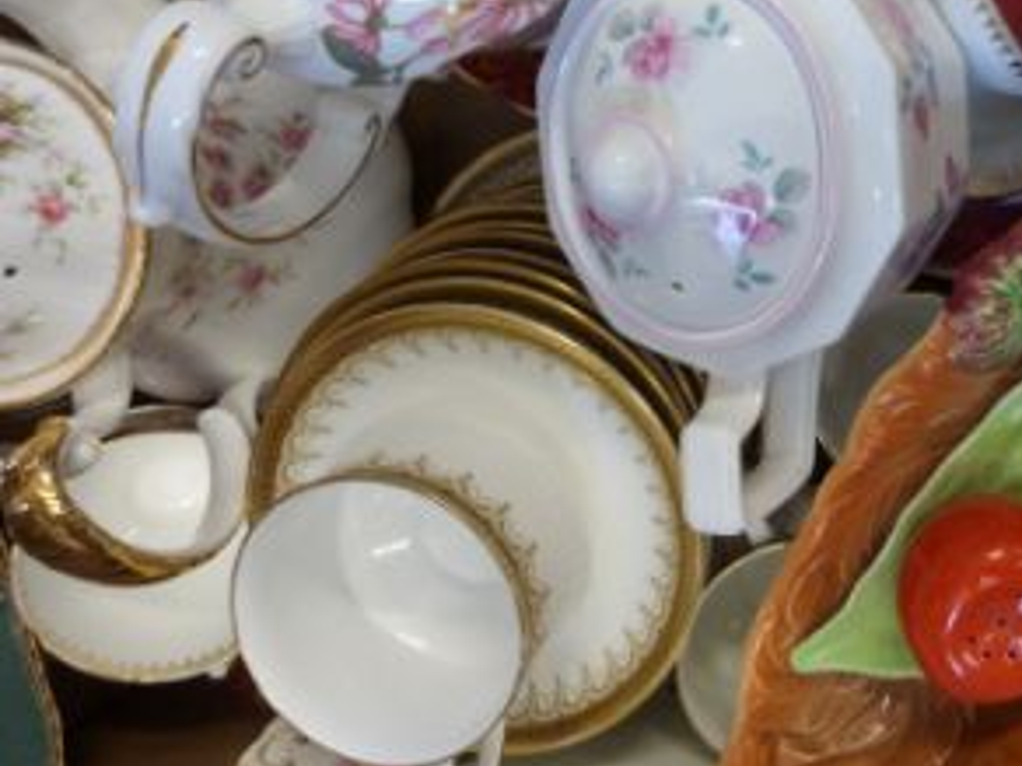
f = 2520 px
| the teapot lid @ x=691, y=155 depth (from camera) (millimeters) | 691 |
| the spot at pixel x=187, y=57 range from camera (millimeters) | 637 |
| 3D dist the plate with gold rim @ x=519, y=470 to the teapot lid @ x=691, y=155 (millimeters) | 144 |
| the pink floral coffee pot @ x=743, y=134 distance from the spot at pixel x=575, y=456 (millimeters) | 155 |
